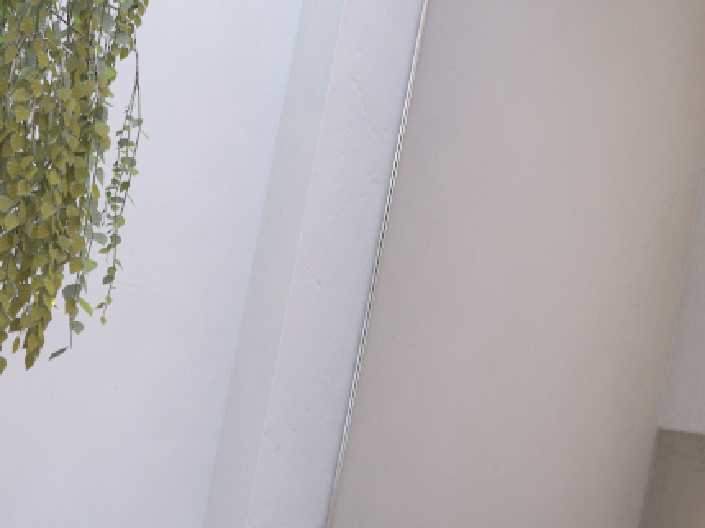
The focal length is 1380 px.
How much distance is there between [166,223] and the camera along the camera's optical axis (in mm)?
3903

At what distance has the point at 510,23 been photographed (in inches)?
156

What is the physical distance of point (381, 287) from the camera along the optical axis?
4.11 metres

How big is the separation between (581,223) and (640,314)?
0.33m

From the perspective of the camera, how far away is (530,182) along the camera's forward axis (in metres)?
3.77

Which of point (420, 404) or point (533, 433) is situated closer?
point (533, 433)

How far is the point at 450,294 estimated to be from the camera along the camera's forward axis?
3.90 m

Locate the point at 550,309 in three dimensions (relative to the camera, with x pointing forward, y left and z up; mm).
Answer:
(3617, -519, -117)

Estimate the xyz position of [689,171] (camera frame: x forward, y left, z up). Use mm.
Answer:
(3384, -828, 234)

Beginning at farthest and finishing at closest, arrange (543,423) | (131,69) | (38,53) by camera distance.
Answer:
(131,69) → (543,423) → (38,53)

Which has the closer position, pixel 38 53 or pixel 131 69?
pixel 38 53

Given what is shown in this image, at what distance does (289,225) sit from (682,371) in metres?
1.28

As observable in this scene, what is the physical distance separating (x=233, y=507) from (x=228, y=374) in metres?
0.39

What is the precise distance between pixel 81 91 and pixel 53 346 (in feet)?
6.09

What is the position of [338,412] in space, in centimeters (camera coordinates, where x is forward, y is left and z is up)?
(408, 3, -44)

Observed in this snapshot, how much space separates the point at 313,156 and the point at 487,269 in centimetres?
60

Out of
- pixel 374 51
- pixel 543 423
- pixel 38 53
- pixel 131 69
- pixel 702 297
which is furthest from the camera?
pixel 374 51

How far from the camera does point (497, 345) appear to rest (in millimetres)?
3725

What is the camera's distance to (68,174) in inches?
77.1

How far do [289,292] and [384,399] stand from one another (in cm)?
41

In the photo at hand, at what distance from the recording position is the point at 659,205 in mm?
3428

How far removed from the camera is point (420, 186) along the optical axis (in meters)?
4.09

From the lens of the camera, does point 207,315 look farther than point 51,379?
Yes
